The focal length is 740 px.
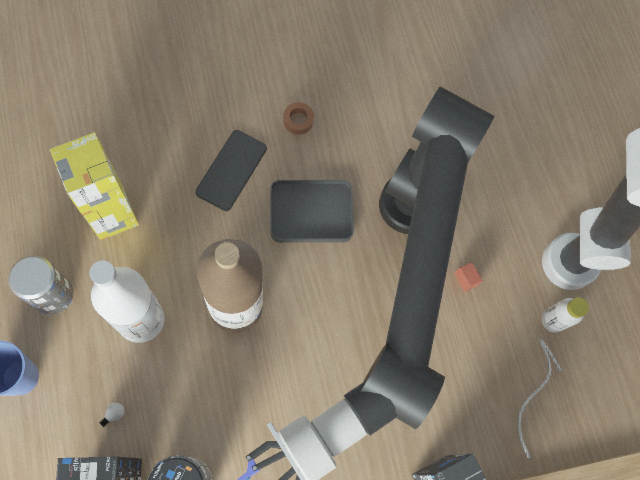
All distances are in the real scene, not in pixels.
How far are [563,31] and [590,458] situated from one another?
78.4 centimetres

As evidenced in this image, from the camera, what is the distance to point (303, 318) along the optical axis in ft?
3.994

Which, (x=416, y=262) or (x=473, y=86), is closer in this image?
(x=416, y=262)

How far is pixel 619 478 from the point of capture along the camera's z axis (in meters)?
1.175

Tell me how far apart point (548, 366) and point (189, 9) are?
2.951ft

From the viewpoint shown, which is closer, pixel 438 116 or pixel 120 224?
pixel 438 116

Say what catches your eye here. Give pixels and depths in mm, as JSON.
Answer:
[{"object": "bulb", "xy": [112, 414], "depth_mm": 1126}]

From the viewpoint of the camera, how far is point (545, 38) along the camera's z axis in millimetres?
1410

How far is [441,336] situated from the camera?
122.5 centimetres

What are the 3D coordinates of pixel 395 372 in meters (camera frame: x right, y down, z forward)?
(0.096, 0.168, 0.938)

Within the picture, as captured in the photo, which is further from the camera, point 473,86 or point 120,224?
point 473,86

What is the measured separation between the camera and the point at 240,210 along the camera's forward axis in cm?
126.4

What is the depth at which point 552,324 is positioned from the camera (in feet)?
3.974

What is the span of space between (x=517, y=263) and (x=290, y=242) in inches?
15.40

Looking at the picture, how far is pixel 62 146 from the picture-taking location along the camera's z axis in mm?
1042

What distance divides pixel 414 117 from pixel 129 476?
2.519 feet

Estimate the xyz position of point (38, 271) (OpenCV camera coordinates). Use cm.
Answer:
(-41.3, 4.6, 108.6)

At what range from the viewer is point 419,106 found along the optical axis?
134.8cm
